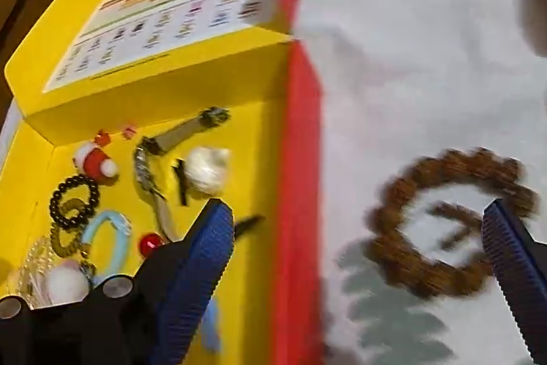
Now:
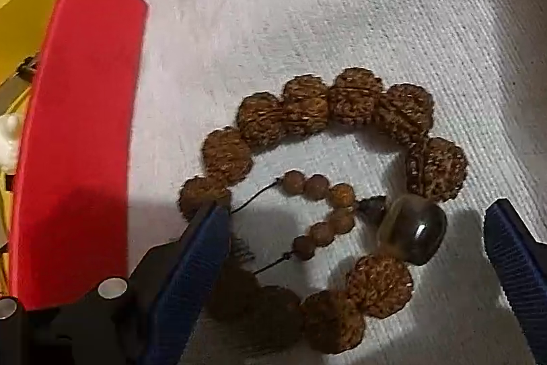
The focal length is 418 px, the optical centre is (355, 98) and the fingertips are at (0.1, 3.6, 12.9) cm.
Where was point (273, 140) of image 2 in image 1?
[433, 184]
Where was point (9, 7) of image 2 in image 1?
[202, 65]
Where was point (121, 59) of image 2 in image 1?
[316, 125]
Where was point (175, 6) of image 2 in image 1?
[348, 93]
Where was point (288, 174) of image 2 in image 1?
[439, 204]
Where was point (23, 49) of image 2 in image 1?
[197, 99]
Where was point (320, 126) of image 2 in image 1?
[460, 178]
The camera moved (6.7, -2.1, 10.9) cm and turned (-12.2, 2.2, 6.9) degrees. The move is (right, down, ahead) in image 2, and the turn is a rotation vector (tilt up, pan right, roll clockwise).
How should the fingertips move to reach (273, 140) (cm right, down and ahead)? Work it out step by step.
In image 1: (433, 184)
Lens distortion: small
Corrected for the turn = (433, 184) rotated by (12.2, -2.2, -6.9) degrees = (419, 85)
Shift in x = 419 - 273 = 146 px
Pixels from centre = 419 - 355 = 64 px
Depth = (focal length × move right - pixels from centre × move ahead) / shift = (418 × 6.7 - 64 × 10.9) / 146 = (2800.6 - 697.6) / 146 = 2103 / 146 = 14.4 cm
Right of the camera = (x - centre x) × depth / focal length = (273 - 355) × 14.4 / 418 = -2.8 cm
Down from the camera = (y - centre y) × depth / focal length = (140 - 98) × 14.4 / 418 = 1.4 cm
From the fingertips = (right, down, depth) - fingertips = (-2.8, 1.4, 14.4) - (0.1, 3.6, 12.9) = (-2.9, -2.2, 1.5) cm
Between the fingers? no
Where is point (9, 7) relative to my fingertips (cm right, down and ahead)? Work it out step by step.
In image 1: (202, 65)
Lens distortion: too large to triangulate
Estimated depth ≈ 16.9 cm
Right of the camera ≈ -19.4 cm
Down from the camera ≈ -5.1 cm
From the fingertips = (right, down, depth) - fingertips = (-19.4, -5.1, 16.9) - (0.1, 3.6, 12.9) = (-19.5, -8.7, 4.0) cm
Between the fingers? no
